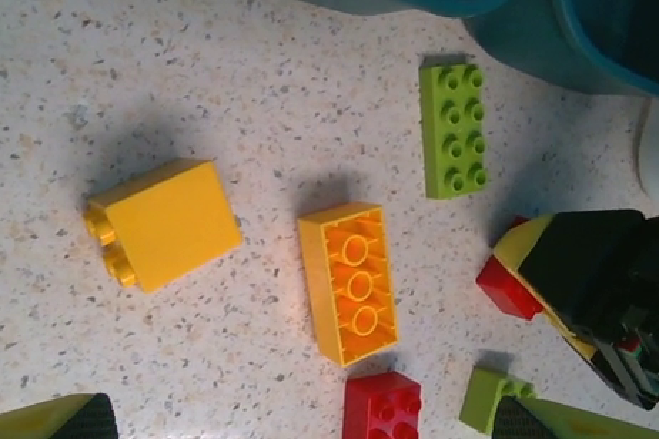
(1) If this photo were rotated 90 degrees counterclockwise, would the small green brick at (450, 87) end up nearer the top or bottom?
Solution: top
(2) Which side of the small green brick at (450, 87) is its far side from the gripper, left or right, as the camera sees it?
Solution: right
